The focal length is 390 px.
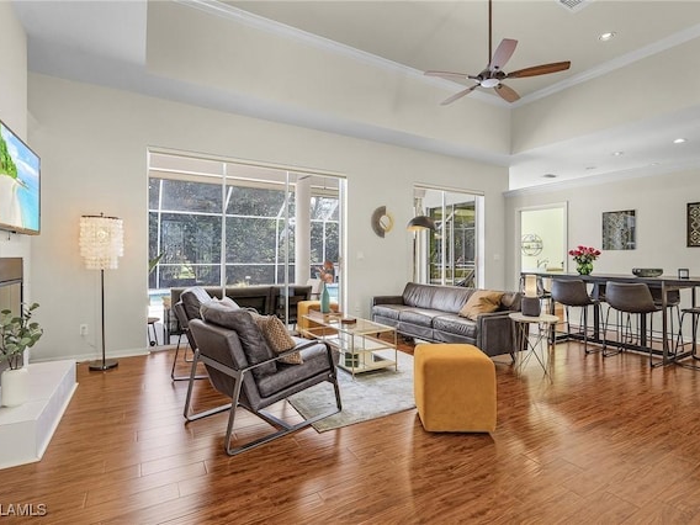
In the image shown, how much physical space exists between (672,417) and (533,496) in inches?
73.7

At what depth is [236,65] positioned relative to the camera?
4715 mm

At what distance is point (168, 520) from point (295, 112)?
4780 mm

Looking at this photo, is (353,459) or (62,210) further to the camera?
(62,210)

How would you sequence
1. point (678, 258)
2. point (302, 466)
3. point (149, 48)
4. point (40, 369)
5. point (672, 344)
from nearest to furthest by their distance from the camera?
point (302, 466) < point (40, 369) < point (149, 48) < point (672, 344) < point (678, 258)

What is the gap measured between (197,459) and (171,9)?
4.62 metres

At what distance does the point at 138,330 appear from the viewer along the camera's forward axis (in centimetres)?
486

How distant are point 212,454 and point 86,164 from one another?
386cm

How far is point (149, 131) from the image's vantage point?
4.89 meters

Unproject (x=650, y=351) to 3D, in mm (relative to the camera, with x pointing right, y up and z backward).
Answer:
(3692, -1098, -4686)

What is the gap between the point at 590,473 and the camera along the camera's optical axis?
2.23 metres

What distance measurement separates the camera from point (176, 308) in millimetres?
3717

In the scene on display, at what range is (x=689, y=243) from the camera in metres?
6.17

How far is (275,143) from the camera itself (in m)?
5.73

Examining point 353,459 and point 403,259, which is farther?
point 403,259

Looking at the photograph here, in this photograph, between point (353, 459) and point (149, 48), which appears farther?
point (149, 48)

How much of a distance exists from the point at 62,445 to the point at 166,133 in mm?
3762

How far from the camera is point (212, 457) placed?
7.96 ft

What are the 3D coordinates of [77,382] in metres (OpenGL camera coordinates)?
(-2.64, -1.16, -3.78)

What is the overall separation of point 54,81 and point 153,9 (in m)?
1.39

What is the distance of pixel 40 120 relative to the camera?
4.36m

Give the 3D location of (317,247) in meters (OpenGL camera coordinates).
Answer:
(-0.54, 0.26, -6.47)

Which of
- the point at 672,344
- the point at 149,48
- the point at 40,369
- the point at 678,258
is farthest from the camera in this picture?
the point at 678,258
